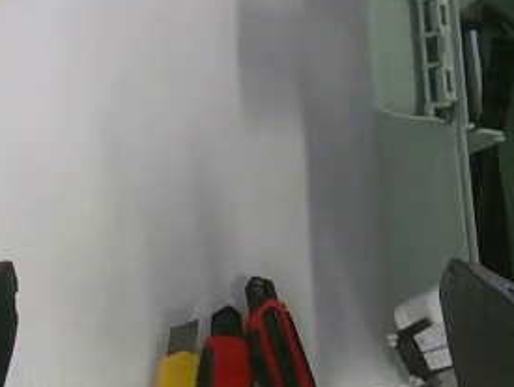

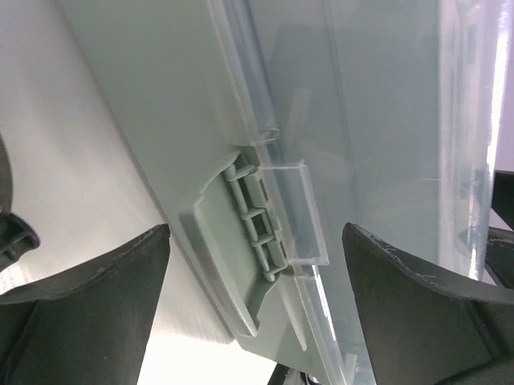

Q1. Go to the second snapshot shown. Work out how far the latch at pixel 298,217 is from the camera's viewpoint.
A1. 171mm

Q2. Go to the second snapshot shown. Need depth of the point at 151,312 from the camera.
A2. 124mm

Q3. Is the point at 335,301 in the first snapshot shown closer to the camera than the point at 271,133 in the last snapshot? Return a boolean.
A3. false

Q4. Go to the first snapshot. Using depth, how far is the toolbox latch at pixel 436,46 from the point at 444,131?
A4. 54mm

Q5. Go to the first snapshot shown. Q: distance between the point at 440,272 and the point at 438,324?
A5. 148mm

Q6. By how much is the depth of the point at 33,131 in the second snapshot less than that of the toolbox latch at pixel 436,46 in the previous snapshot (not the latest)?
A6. 287mm

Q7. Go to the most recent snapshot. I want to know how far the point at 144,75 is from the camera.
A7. 167mm

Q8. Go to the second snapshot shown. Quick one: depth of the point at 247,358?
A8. 362mm

